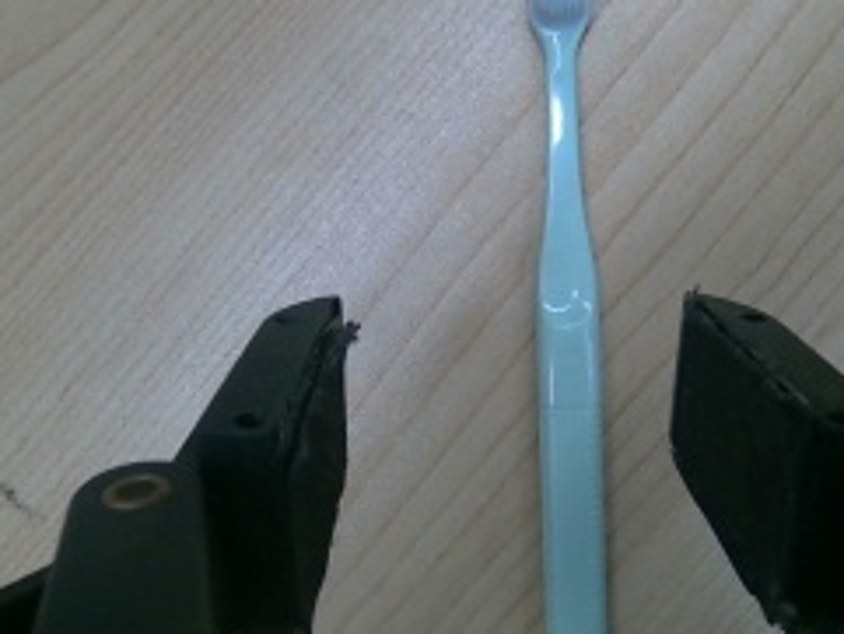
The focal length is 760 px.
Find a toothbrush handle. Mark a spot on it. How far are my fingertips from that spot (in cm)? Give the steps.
Where the fingertips would meet: at (499, 362), depth: about 11.4 cm
Toothbrush handle: at (569, 352), depth: about 15.4 cm
Forward = object depth - fingertip depth = 15.4 - 11.4 = 4.0 cm
Right of the fingertips: about 1.8 cm
Down from the fingertips: about 0.1 cm
Total distance = sqrt(forward^2 + right^2 + down^2) = sqrt(4.0^2 + 1.8^2 + 0.1^2) = 4.4 cm
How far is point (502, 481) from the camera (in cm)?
16.2
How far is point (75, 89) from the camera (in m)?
0.165
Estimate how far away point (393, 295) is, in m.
0.161
